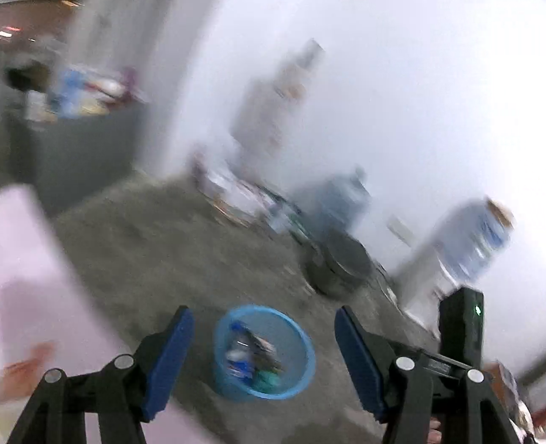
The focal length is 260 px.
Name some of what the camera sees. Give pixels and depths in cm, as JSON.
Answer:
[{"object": "blue basket", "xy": [305, 363], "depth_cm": 58.3}, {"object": "concrete floor", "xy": [159, 259], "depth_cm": 87.1}]

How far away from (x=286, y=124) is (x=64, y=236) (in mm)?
1170

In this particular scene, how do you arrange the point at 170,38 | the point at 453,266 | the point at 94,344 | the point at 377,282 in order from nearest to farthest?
the point at 94,344, the point at 170,38, the point at 453,266, the point at 377,282

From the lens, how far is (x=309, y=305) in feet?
3.280

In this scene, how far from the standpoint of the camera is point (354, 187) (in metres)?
1.223

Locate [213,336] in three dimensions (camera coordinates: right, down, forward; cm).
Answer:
(-18.2, 35.1, 73.6)

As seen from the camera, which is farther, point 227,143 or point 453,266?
point 227,143

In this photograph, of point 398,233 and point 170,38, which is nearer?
point 170,38

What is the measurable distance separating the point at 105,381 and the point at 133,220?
1.033 metres

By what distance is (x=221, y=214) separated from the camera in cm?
122.7

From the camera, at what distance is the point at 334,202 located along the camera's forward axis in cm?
125.3

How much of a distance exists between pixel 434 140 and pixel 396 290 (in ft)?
2.869

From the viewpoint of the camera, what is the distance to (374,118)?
1.185m

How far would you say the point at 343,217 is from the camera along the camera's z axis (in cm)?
126.6

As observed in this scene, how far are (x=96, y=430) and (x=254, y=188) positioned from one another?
1.252 m

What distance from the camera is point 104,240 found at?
0.811 meters

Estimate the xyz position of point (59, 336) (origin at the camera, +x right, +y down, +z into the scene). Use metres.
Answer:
(-0.210, 0.107, 0.172)

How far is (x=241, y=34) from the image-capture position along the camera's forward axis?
100.1cm
